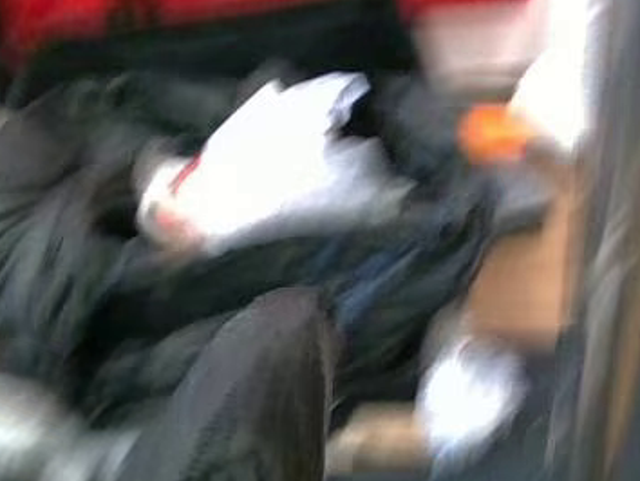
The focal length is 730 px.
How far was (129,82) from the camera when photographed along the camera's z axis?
0.933m

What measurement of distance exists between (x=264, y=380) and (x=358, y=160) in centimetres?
66.8

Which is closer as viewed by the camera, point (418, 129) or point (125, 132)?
point (418, 129)

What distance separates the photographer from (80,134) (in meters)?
0.903

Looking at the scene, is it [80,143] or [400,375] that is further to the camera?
[80,143]

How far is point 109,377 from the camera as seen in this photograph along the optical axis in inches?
27.11

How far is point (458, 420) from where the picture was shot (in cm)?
65.1

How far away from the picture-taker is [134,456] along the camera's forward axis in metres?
0.071

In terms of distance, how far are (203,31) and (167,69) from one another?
67 mm

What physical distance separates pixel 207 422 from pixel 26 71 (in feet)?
3.105

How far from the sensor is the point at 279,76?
0.898 m

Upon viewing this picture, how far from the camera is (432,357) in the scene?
72.4 cm

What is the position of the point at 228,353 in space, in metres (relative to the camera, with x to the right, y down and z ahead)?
(-0.010, 0.012, 0.082)

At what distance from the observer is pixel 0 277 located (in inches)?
26.73

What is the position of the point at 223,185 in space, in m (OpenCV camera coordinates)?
(-0.105, -0.060, 0.835)

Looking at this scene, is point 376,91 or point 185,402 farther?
point 376,91

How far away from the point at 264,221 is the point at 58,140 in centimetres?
29.0

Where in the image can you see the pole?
(615, 232)
